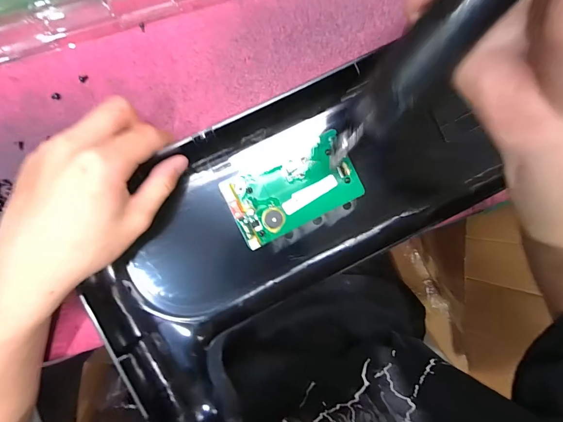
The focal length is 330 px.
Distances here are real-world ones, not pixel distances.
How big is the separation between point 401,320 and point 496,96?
347 mm

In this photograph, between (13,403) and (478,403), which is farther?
(478,403)

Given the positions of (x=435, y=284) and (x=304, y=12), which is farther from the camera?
(x=435, y=284)

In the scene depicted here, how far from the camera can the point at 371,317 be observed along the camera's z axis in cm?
42.6

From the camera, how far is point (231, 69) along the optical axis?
273 mm

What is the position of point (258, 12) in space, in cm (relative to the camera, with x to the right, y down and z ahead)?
(-1.9, -16.5, 27.3)

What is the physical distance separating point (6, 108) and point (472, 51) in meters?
0.33

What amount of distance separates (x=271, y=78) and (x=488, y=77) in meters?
0.16

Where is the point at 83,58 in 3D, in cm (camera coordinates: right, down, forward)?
(-15.6, -12.0, 25.9)

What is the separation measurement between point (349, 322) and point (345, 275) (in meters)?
0.08

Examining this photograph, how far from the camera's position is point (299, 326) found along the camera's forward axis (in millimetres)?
427

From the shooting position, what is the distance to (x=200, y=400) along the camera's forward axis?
0.26 m

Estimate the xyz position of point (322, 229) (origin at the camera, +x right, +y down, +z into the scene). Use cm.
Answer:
(3.4, 1.6, 27.8)

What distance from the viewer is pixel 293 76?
0.28 meters

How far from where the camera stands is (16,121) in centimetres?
25.9

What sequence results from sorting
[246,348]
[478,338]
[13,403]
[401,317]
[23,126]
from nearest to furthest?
[13,403] → [23,126] → [246,348] → [401,317] → [478,338]

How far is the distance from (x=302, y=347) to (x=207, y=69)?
1.093 feet

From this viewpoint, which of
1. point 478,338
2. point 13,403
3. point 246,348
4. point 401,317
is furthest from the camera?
point 478,338

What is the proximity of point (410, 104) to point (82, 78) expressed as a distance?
0.25m

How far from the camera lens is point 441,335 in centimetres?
90.9

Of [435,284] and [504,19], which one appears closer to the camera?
[504,19]

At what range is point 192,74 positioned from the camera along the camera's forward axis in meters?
0.27

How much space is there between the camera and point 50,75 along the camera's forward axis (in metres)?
0.26
